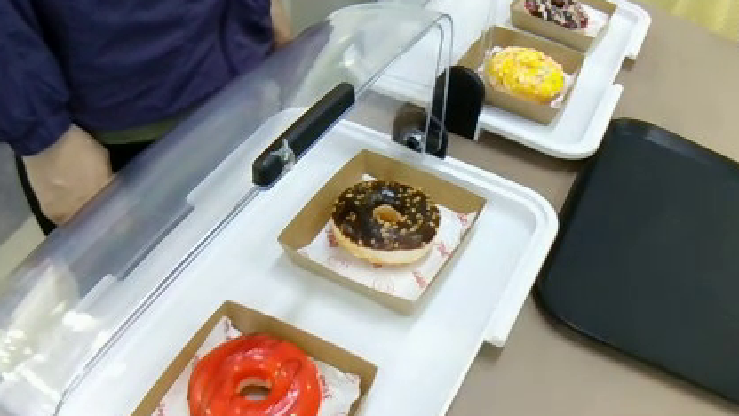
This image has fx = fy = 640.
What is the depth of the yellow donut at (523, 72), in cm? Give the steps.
Actual size: about 9.6 cm
Edges: (488, 59), (564, 86)
Size in pixels = sqrt((564 - 488)^2 + (86 - 59)^2) = 81 px
Distance from the camera = focal length * actual size / size in pixels = 640 * 9.6 / 81 = 75.9 cm
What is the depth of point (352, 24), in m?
0.481
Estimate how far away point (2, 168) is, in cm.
187.9
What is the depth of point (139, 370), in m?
0.462
